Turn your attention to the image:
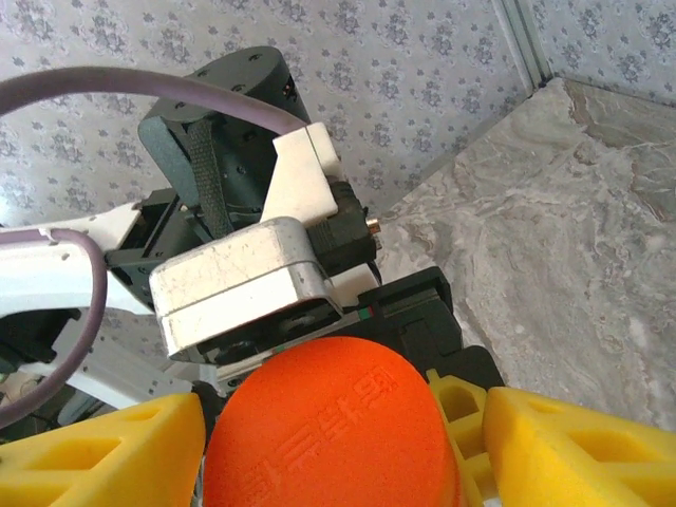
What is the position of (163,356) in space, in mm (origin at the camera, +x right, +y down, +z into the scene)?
(-384, 224, 895)

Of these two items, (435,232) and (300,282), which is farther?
(435,232)

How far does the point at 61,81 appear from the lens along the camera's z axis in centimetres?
11.2

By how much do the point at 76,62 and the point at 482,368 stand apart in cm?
68.6

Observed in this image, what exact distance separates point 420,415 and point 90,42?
2.282 feet

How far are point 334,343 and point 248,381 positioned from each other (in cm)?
2.1

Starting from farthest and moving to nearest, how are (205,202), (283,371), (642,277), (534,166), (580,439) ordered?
(534,166)
(642,277)
(205,202)
(283,371)
(580,439)

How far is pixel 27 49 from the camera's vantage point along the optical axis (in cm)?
55.7

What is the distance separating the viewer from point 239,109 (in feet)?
0.41

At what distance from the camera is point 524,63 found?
2.474 feet

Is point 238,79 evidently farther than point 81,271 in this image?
No

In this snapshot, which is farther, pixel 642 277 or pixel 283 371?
pixel 642 277

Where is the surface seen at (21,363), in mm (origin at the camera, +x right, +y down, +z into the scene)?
(-285, 99, 366)

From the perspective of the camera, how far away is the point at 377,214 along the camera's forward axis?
821 millimetres

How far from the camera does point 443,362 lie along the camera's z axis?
0.446ft

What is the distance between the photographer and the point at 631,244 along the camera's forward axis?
1.515 ft

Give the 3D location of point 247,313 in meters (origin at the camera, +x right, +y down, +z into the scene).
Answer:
(-0.021, 0.013, 0.093)

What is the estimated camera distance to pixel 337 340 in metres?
0.09

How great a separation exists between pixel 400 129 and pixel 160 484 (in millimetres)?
762

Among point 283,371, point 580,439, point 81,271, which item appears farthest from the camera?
point 81,271

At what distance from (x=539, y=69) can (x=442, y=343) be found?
790 mm

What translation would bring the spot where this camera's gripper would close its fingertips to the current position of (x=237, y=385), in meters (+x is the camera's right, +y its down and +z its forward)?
(-0.040, 0.015, 0.065)

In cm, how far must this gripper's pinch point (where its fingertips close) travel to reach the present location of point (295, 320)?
2.7

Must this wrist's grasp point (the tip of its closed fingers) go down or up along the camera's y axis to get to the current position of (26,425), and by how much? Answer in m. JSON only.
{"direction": "down", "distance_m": 0.209}

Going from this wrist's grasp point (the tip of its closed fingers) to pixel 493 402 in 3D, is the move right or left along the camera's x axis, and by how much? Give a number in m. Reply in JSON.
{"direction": "right", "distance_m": 0.032}

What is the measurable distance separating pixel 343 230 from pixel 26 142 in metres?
0.71

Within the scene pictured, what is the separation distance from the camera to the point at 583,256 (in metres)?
0.49
